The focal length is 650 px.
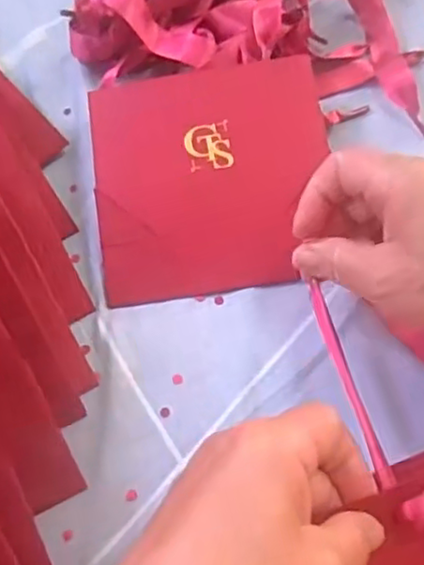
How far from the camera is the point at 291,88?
39.7 cm

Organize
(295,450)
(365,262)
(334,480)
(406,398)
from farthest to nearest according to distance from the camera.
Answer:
(406,398)
(365,262)
(334,480)
(295,450)

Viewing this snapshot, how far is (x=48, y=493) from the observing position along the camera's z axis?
0.31m

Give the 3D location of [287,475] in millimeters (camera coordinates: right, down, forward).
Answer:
(26, 66, 225)

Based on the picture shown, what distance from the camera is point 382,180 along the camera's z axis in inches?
11.25

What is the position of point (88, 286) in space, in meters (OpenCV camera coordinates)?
(-0.071, 0.002, 0.377)

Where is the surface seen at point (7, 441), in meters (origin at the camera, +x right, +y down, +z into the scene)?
(-0.093, 0.072, 0.301)

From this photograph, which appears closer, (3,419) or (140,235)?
(3,419)

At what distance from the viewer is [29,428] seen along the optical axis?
311mm

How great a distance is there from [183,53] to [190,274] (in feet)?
0.49

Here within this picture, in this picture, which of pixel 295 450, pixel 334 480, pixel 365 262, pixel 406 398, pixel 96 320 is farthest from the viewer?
pixel 96 320

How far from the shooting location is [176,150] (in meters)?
0.39

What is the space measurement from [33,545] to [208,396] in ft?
0.35

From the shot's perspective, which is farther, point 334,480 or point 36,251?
point 36,251

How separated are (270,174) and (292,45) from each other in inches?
4.47

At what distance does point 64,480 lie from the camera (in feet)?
1.05

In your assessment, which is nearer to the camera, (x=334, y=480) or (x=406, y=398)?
(x=334, y=480)

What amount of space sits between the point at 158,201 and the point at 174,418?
12.6cm

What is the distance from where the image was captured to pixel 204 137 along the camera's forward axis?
0.39 metres

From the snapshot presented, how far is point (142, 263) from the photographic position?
37.3 cm

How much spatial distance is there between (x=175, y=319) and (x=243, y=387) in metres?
0.05

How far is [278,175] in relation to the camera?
37.8 cm

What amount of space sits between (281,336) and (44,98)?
0.24m
